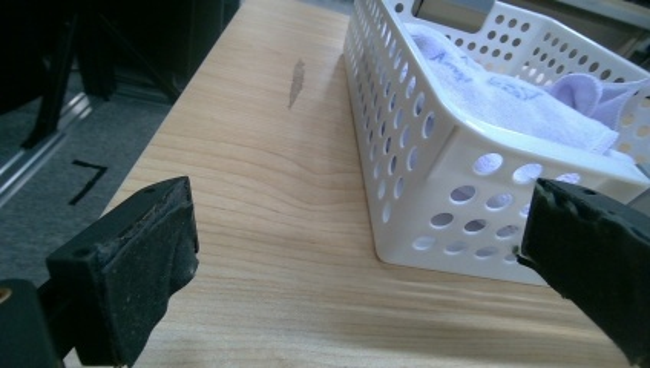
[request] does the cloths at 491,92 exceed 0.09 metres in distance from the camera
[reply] Yes.
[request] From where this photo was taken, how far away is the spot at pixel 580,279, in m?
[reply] 0.073 metres, roughly.
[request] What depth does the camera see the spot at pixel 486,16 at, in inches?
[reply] Approximately 13.3 inches.
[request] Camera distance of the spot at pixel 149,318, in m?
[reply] 0.068 metres or so.
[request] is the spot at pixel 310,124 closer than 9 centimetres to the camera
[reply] No.
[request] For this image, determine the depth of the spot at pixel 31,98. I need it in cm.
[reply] About 92.3 centimetres.
